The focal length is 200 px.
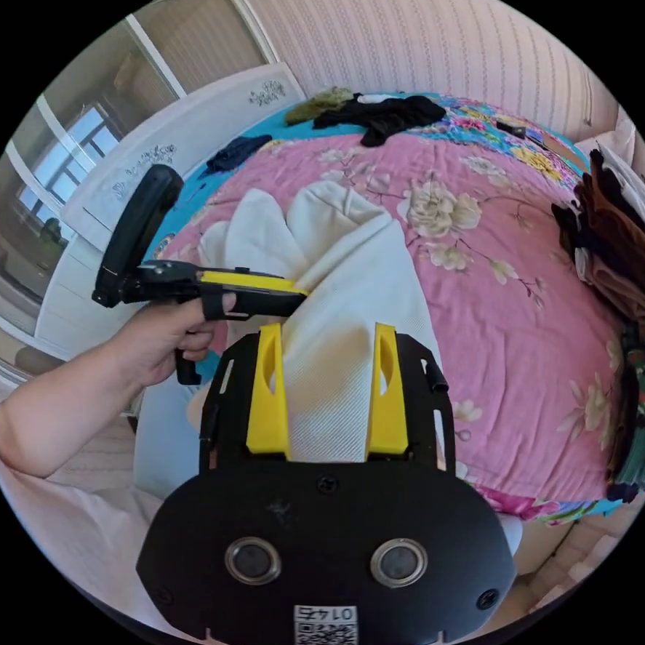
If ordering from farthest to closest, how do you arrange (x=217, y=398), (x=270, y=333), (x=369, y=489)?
1. (x=270, y=333)
2. (x=217, y=398)
3. (x=369, y=489)

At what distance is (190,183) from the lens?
713 mm

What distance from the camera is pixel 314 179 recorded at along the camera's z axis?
0.405 meters

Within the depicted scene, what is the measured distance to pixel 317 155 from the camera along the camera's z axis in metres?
0.454

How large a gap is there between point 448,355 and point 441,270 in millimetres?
114

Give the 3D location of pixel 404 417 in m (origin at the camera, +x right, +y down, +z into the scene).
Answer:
(0.030, 0.034, 0.066)

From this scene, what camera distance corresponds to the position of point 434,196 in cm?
29.8

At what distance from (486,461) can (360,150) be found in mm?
661

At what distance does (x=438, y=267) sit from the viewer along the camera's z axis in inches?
9.52

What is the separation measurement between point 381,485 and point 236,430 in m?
0.050

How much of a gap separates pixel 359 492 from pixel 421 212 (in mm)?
376

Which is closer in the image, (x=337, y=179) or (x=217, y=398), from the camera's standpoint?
(x=217, y=398)

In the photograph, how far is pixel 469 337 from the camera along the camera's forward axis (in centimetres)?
19.8

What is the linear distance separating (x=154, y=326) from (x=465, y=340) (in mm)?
299

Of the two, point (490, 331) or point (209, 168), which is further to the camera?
point (209, 168)

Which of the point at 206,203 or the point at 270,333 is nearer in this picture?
the point at 270,333

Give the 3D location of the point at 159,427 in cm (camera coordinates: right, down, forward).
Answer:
(-25.2, 16.1, 23.0)

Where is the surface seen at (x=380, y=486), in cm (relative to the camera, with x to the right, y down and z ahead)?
(1.5, 4.3, 4.2)

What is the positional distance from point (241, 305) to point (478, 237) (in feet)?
1.107

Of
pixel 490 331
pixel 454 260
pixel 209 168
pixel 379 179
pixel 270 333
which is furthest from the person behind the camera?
pixel 209 168

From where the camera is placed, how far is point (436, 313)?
0.220 m

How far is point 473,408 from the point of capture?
17.0 cm

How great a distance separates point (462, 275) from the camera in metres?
0.226
